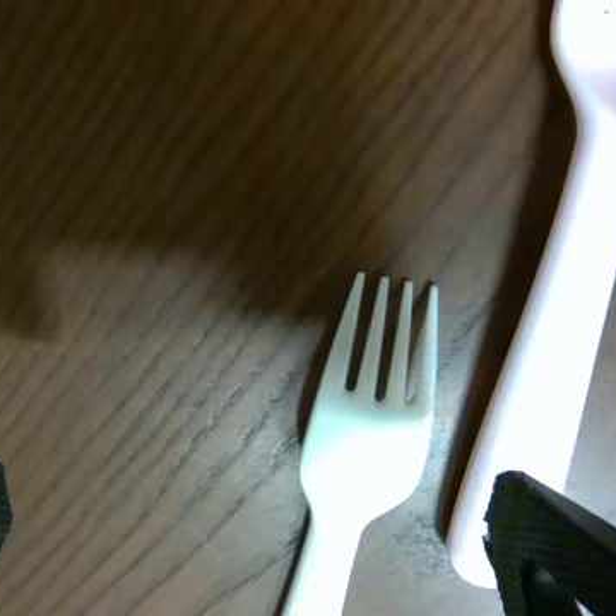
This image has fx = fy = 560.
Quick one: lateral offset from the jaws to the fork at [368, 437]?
Right by 26 millimetres.

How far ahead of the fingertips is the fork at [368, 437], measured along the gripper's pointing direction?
21 millimetres.

